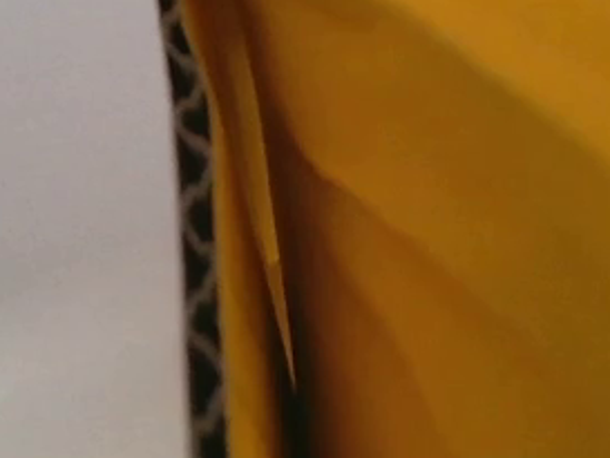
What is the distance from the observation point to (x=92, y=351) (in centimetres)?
24.1

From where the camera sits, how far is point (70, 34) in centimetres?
27.0

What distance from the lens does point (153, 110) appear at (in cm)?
27.1

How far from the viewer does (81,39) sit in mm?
271

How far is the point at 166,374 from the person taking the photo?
246 mm

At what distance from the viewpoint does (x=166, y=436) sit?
24.0 centimetres

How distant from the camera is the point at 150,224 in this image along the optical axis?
0.259 metres

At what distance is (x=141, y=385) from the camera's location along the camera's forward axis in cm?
24.2
